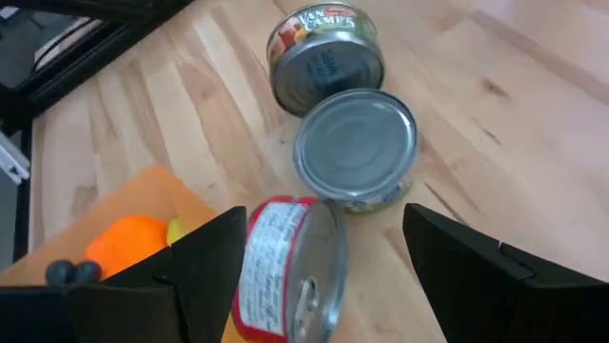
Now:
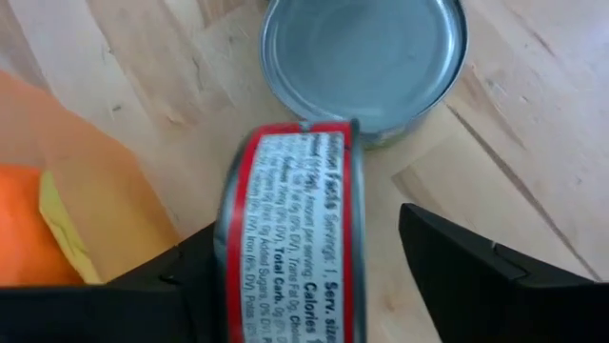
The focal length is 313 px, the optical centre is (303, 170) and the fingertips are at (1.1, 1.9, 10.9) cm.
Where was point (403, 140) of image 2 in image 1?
[390, 207]
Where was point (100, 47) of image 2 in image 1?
[205, 150]
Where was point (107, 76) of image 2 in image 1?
[207, 167]
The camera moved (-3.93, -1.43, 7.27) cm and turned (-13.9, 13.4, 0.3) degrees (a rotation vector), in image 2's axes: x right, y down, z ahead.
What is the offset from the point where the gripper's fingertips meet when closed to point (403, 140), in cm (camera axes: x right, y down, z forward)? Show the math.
Match in image 1: (390, 207)
Lens distortion: small
Corrected for the turn = (390, 207) rotated by (13.9, -13.4, -0.3) degrees = (314, 130)
Shift in x = 314 − 403 = -89 px
Pixels from centre = 314 − 303 = 11 px
Depth = (focal length × move right − pixels from centre × move ahead) / shift = (313 × (-3.93) − 11 × 7.27) / (-89) = (-1230.09 − 79.97) / (-89) = -1310.06 / (-89) = 14.7 cm
Right of the camera = (x − centre x) × depth / focal length = (403 − 303) × 14.7 / 313 = 4.7 cm
Down from the camera = (y − centre y) × depth / focal length = (140 − 170) × 14.7 / 313 = -1.4 cm
Offset = (right, down, depth) − fingertips = (4.7, -1.4, 14.7) − (1.1, 1.9, 10.9) = (3.6, -3.3, 3.8) cm
Between the fingers? no
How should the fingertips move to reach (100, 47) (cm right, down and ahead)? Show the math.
Match in image 1: (205, 150)
Lens distortion: small, but there's too little parallax to triangulate reliably
Estimated depth ≈ 18.7 cm
Right of the camera ≈ -12.3 cm
Down from the camera ≈ -7.5 cm
Offset = (right, down, depth) − fingertips = (-12.3, -7.5, 18.7) − (1.1, 1.9, 10.9) = (-13.4, -9.4, 7.8) cm
Between the fingers? no
